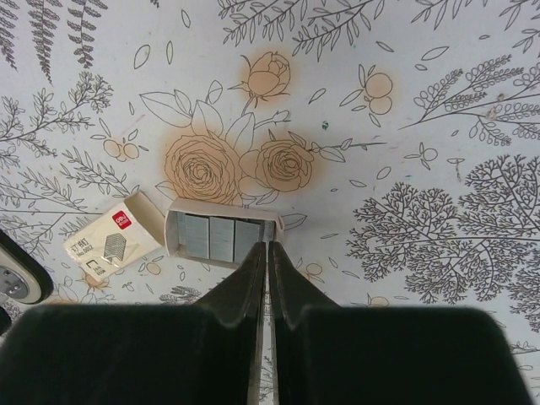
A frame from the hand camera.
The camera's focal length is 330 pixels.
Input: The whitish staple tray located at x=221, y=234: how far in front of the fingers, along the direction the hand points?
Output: 1.4cm
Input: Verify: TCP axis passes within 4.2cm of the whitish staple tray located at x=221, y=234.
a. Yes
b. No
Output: a. Yes
